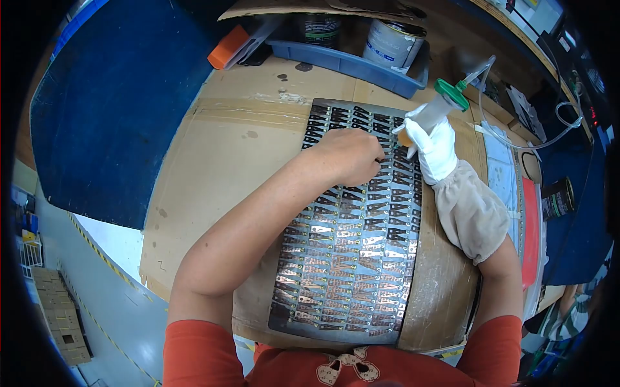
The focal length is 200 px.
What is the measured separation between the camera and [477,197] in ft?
0.709

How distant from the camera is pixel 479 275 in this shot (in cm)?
22.9

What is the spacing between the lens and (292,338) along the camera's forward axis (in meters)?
0.250

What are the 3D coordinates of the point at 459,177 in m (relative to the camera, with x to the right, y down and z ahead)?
(0.194, -0.016, 0.219)

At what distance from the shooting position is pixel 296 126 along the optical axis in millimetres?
343

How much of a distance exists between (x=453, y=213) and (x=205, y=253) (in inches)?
12.37

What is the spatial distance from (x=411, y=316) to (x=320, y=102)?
0.392m

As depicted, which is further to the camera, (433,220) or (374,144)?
(433,220)

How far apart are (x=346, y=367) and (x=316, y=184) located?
255 mm

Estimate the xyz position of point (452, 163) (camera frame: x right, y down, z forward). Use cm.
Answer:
(18.7, -3.6, 22.4)

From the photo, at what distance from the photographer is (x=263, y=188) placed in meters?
0.187

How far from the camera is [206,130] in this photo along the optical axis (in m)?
0.341

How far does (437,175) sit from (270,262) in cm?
27.4

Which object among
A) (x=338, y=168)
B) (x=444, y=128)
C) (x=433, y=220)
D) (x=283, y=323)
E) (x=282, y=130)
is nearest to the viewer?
(x=338, y=168)

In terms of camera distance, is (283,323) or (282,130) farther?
(282,130)

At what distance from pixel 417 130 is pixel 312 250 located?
21.5 centimetres

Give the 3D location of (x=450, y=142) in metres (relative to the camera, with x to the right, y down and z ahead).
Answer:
(0.181, -0.064, 0.218)

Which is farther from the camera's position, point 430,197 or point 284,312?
point 430,197

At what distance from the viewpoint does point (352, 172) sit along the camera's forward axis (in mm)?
200

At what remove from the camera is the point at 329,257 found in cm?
26.6

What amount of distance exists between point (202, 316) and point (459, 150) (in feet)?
1.470

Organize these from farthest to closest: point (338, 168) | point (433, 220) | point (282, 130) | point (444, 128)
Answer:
point (282, 130), point (433, 220), point (444, 128), point (338, 168)

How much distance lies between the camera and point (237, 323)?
253 millimetres
